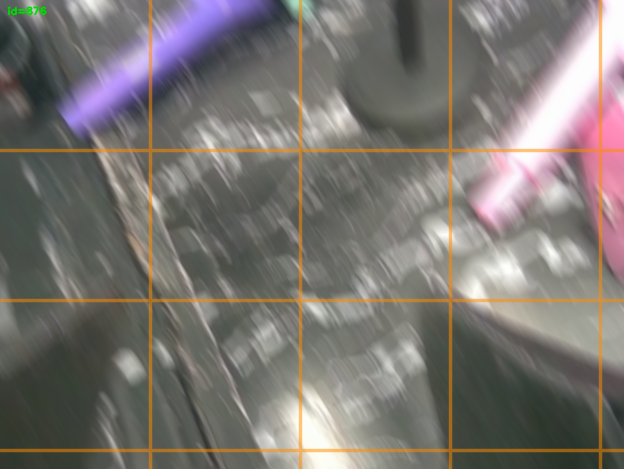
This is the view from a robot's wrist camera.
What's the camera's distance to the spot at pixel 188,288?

15.5 inches

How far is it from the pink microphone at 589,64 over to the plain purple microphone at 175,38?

12.5 inches

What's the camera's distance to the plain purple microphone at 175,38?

17.2 inches

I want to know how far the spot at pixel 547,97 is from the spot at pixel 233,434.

12.0 inches

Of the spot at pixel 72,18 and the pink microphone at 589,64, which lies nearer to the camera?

the pink microphone at 589,64

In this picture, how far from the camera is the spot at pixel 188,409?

14.4 inches

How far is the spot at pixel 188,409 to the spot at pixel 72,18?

16.8 inches

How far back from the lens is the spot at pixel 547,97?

13.5 inches

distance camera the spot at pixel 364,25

17.0 inches

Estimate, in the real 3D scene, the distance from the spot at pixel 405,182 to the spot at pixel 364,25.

5.9 inches

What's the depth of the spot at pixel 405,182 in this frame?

14.9 inches

